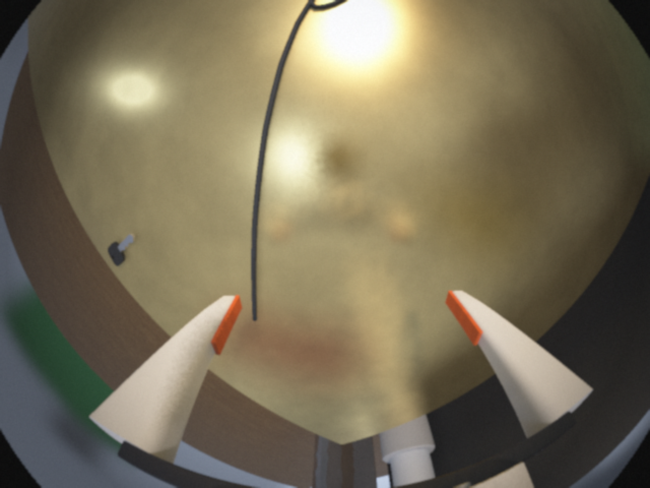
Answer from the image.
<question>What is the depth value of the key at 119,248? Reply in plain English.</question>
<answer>Looks like 15.2 cm.</answer>
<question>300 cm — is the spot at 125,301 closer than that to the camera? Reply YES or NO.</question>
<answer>YES</answer>
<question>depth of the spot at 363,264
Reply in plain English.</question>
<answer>It's roughly 15.3 cm from the lens.</answer>
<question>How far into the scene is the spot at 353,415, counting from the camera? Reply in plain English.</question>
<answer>Roughly 22.2 cm from the viewpoint.</answer>
